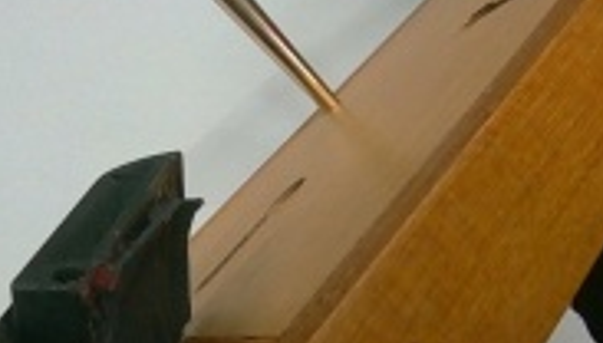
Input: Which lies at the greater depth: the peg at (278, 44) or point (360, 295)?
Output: the peg at (278, 44)
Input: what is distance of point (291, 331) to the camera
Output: about 6 centimeters
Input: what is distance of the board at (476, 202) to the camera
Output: about 6 centimeters
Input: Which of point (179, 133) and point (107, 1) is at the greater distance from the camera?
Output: point (107, 1)
